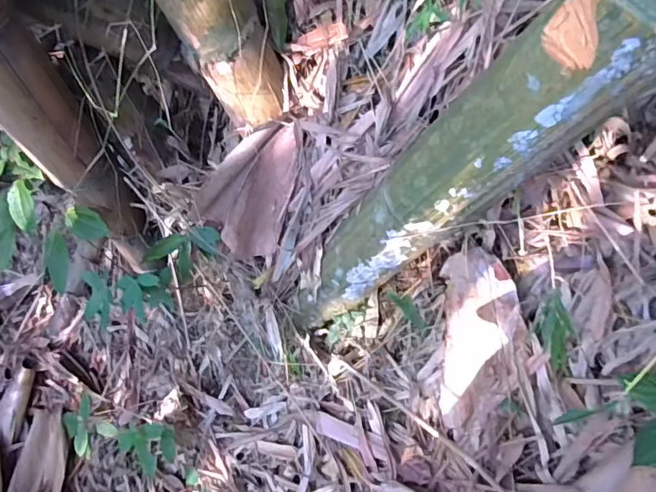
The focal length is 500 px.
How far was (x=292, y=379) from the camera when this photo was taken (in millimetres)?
1203

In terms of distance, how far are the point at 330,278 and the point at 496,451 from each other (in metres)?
0.453

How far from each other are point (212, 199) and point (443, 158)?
0.476 metres

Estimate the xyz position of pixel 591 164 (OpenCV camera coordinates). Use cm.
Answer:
(42.2, -13.2, 84.2)

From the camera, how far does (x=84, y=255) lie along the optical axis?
71.64 inches

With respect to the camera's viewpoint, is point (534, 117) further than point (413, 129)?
No

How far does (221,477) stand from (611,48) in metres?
1.355

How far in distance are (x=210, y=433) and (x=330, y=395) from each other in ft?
1.528

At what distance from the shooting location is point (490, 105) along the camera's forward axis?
0.601 meters

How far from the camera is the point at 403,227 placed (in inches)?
30.95

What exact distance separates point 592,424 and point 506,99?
636mm

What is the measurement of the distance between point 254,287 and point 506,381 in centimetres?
53.0

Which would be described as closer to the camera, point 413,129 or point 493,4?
point 493,4

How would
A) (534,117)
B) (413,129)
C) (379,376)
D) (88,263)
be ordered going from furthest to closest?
1. (88,263)
2. (379,376)
3. (413,129)
4. (534,117)

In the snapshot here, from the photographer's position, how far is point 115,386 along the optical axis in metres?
1.822

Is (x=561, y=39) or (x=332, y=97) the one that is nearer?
(x=561, y=39)

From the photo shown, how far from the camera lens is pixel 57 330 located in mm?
2029

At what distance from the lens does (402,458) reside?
1.041 meters

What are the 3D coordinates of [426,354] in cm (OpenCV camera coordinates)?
(20.6, 23.0, 107.6)

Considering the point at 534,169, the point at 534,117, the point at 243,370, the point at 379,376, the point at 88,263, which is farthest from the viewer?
the point at 88,263

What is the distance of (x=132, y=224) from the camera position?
127.8 centimetres

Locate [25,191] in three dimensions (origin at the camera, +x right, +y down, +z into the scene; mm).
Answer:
(-652, -118, 1024)

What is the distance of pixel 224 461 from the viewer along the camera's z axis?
1.394 meters
